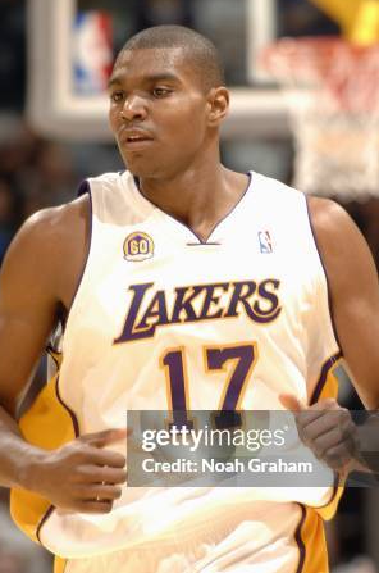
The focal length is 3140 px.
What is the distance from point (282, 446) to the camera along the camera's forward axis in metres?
6.72

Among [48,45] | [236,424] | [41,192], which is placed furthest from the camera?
[41,192]

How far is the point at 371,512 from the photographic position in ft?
48.1

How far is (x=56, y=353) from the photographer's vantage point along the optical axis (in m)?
7.22

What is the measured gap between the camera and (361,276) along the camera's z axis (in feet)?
23.6

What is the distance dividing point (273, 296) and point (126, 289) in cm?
33

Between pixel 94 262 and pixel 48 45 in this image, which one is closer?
pixel 94 262

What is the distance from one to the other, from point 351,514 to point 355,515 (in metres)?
0.07

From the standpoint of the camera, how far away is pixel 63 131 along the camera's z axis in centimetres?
1453

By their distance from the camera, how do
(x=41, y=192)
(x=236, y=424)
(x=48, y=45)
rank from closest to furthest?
(x=236, y=424) < (x=48, y=45) < (x=41, y=192)

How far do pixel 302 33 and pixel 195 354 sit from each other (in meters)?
10.1

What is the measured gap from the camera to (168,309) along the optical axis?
6.94 metres

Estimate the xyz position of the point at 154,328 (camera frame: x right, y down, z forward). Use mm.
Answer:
(-78, 93, 6913)

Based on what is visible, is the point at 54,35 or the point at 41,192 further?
the point at 41,192

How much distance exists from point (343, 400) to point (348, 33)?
6.52 m

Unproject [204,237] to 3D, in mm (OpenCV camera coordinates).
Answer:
(34, -112, 7224)

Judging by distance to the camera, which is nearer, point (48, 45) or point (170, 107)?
point (170, 107)

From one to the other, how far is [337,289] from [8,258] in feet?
2.48

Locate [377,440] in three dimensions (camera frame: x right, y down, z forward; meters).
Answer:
(0.41, 0.33, 6.82)

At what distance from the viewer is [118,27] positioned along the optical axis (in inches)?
897

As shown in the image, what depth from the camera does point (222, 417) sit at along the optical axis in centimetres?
675

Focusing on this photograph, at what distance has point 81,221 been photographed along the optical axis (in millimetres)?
7232

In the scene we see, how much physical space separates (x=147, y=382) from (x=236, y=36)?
45.0ft
